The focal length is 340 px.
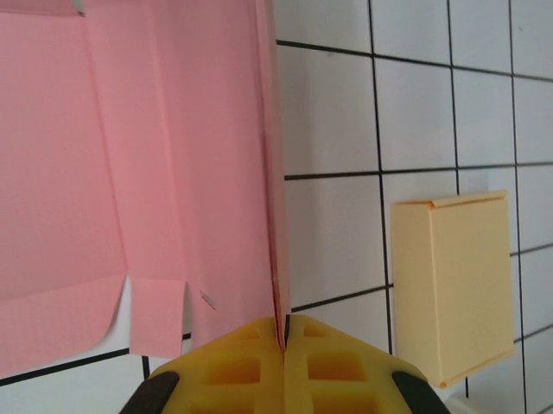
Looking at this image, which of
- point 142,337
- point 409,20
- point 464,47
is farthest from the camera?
point 464,47

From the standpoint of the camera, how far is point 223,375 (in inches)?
2.77

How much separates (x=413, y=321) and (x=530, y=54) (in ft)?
1.115

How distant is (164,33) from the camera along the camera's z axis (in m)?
0.187

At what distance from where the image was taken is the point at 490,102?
0.358m

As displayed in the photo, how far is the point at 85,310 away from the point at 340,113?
8.83 inches

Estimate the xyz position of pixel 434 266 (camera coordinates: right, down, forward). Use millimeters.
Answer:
(123, 44, 265)

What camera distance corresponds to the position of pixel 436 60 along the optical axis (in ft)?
1.056

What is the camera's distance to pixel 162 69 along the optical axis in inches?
7.53

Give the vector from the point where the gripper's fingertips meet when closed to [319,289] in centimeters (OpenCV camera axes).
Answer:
(3.2, 2.7, 17.5)

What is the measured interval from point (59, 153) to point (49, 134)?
0.011 metres

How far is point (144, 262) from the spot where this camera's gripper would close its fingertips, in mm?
136

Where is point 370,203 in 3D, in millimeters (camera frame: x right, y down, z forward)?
(79, -6, 289)

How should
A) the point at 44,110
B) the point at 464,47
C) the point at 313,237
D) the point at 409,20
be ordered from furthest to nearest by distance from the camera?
the point at 464,47, the point at 409,20, the point at 313,237, the point at 44,110

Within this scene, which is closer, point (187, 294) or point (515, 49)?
point (187, 294)

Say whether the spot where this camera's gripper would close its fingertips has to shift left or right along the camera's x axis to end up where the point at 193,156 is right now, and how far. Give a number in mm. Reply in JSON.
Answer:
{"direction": "left", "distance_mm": 46}

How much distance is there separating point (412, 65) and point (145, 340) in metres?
0.311

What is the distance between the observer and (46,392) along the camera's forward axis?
7.41 inches

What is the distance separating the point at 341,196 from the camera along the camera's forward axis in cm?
27.6

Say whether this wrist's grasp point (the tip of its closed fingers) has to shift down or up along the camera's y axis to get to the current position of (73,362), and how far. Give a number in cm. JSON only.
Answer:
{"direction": "down", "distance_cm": 5.3}

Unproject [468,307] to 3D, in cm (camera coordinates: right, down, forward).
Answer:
(16.1, 8.1, 28.2)

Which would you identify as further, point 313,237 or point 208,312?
point 313,237

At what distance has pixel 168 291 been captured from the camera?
20.8 centimetres

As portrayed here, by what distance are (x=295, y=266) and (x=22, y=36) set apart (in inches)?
8.34

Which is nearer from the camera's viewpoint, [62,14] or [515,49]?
[62,14]

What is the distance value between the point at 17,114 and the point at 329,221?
208 millimetres

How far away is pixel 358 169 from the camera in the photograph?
0.283 metres
